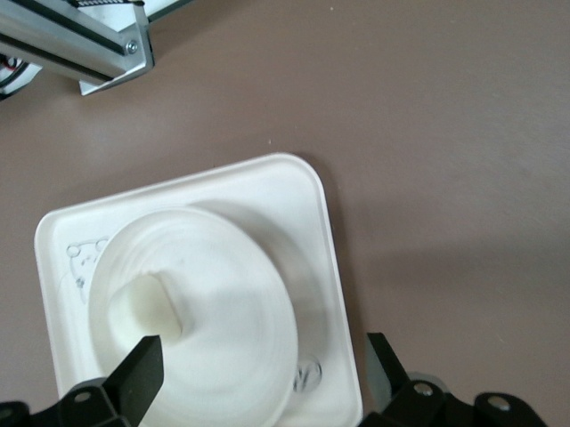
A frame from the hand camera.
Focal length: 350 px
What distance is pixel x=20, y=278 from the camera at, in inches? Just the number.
15.1
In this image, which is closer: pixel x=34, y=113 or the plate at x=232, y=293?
plate at x=232, y=293
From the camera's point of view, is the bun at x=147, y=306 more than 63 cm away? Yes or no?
no
